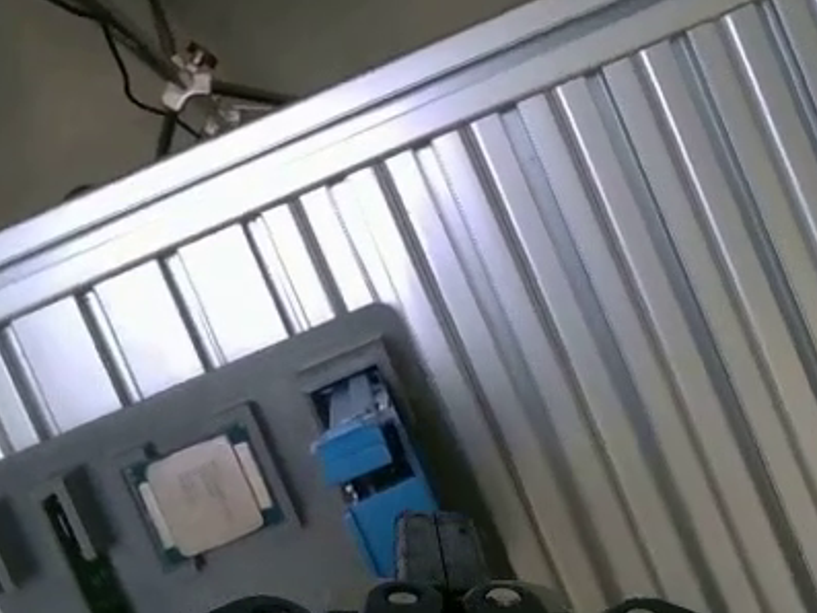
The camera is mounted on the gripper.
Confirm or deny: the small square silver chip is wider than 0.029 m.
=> yes
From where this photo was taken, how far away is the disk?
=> approx. 0.188 m
